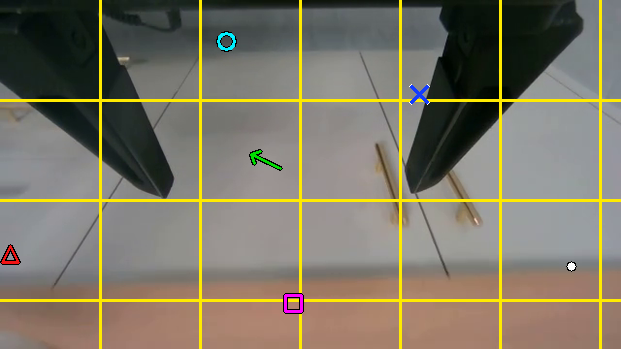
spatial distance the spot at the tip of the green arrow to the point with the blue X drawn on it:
38.0 cm
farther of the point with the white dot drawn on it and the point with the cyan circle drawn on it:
The point with the cyan circle drawn on it
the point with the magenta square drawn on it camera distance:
28.9 cm
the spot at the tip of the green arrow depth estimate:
49.2 cm
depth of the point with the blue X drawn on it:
65.1 cm
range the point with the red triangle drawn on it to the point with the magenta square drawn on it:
33.3 cm
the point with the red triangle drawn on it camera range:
35.3 cm
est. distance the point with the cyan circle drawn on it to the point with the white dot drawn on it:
95.1 cm
